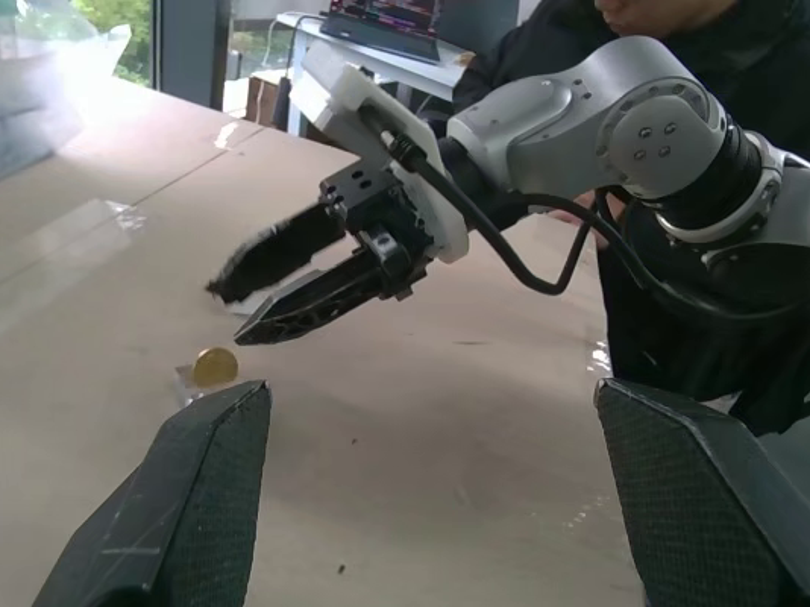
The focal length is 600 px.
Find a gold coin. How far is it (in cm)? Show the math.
Location: (216, 367)
Opposite edges: (193, 367), (237, 367)
Apparent size = 237 - 193 = 44 px
Real size ≈ 2.1 cm
Depth = focal length · real size / apparent size = 600 · 2.1 / 44 = 28.6 cm
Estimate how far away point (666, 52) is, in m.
0.26
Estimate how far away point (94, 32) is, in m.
0.46
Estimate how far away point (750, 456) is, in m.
0.07
